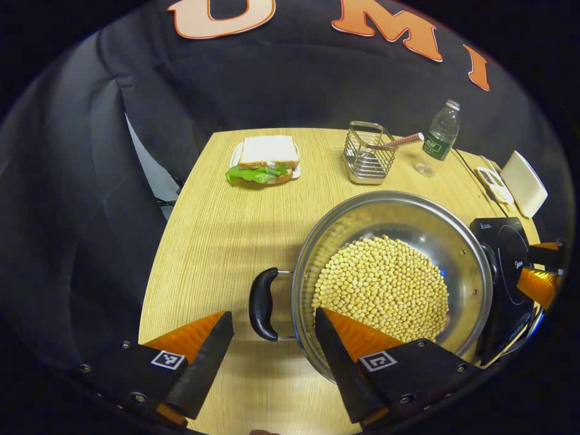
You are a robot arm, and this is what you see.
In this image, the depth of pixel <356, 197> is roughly 0.227 m.
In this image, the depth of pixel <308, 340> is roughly 0.127 m.
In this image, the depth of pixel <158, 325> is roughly 0.183 m.
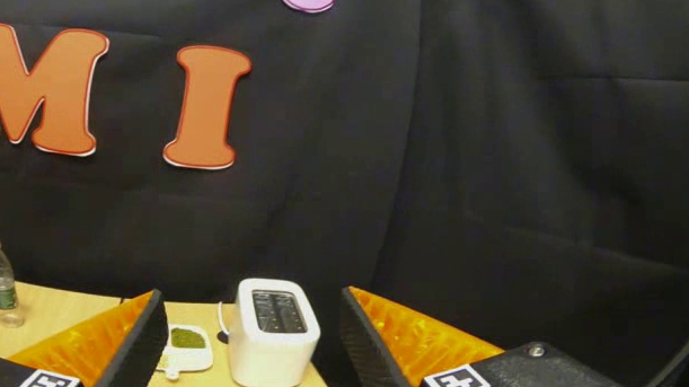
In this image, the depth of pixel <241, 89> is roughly 0.697 m.
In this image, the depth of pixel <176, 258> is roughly 0.778 m.
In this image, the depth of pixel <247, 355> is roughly 0.518 m.
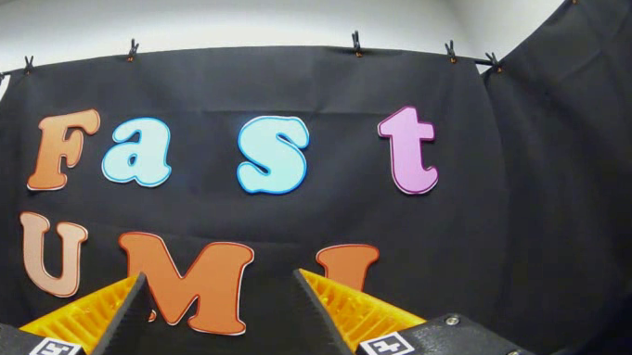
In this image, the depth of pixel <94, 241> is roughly 0.531 m.
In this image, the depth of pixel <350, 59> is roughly 0.702 m.
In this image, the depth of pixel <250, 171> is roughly 0.608 m.
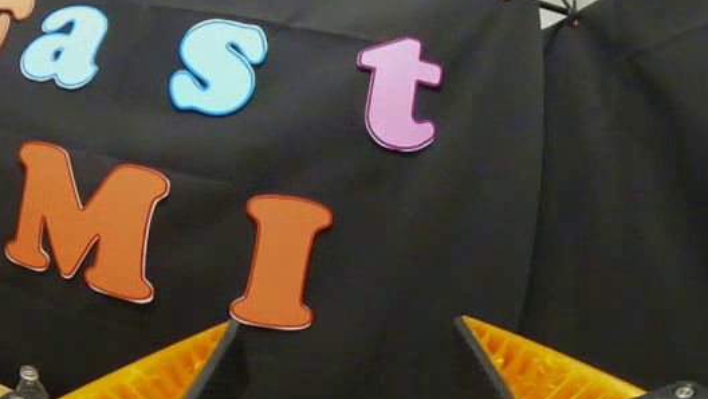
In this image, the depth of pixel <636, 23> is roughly 0.681 m.
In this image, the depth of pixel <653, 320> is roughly 0.576 m.
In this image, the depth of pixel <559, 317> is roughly 0.772 m.
